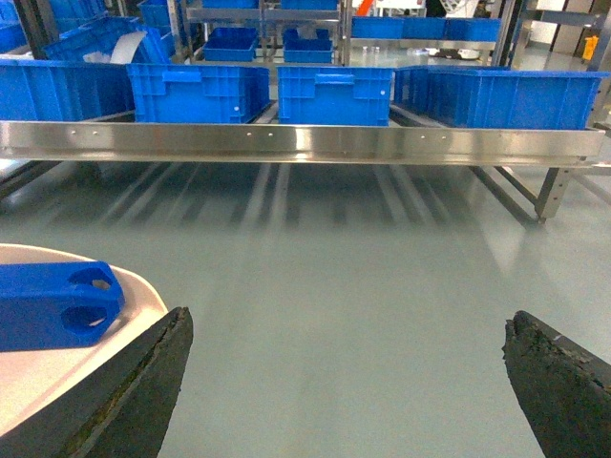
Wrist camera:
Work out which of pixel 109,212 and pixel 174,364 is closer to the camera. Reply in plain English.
Comparing pixel 109,212 with pixel 174,364, the nearer to the camera is pixel 174,364.
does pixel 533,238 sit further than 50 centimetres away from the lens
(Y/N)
Y
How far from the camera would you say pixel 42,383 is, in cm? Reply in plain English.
The range from the camera to pixel 42,383 is 22.8 centimetres.
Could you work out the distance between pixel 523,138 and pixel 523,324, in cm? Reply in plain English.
Taking depth into account, pixel 523,138 and pixel 523,324 are 111.1 centimetres apart.
